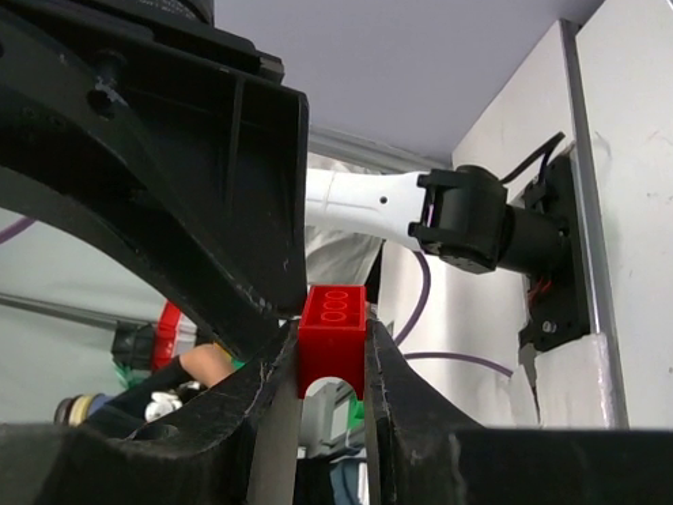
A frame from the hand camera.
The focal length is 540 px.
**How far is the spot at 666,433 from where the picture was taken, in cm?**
3.4 cm

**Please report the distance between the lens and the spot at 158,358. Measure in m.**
2.135 m

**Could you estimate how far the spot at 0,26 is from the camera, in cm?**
14.3 cm

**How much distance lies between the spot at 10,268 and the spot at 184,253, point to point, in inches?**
105.6 in

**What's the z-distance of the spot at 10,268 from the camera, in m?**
2.447 m

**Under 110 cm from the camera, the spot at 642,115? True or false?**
True

